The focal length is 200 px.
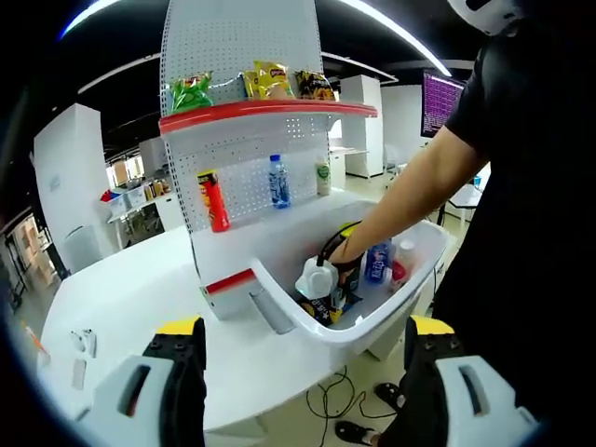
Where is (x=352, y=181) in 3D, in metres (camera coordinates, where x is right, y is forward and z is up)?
(1.103, 4.345, 1.041)

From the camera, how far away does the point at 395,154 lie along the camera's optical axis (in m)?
3.693

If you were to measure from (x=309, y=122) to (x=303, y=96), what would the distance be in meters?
0.132

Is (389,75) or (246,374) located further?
(389,75)

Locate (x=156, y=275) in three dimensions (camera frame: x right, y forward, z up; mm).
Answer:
(-664, 681, -219)

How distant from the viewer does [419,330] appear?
7.9 centimetres

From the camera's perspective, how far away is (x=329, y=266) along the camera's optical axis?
0.401 meters

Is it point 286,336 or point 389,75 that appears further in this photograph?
point 389,75

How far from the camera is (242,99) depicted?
1.940 ft

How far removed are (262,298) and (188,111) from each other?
412 mm

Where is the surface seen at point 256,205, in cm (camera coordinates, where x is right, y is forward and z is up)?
(-19.6, 78.6, 8.6)

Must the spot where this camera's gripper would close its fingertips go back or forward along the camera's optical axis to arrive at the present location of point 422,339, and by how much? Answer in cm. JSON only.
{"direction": "back", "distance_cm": 5.4}

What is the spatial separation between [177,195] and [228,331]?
49.5 cm

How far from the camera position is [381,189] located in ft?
12.201

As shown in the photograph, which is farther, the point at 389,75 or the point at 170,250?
the point at 389,75

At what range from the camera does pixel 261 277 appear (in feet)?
1.078

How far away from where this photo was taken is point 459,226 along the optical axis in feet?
7.182

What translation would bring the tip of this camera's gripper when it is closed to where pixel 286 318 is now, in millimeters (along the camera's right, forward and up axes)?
(-27, 173, -100)

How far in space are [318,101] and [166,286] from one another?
855 millimetres

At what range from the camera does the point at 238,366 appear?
0.364 m

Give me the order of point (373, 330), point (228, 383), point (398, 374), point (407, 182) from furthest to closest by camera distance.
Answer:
1. point (398, 374)
2. point (228, 383)
3. point (407, 182)
4. point (373, 330)

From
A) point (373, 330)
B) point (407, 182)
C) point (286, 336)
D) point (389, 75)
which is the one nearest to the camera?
point (373, 330)

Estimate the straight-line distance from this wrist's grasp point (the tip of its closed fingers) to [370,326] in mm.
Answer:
150

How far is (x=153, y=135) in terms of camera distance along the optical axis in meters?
3.442

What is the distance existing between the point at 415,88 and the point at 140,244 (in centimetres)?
562.6

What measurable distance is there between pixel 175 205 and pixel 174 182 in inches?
78.68

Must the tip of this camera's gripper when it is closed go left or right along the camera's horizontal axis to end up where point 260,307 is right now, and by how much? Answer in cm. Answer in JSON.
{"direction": "left", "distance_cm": 7.5}
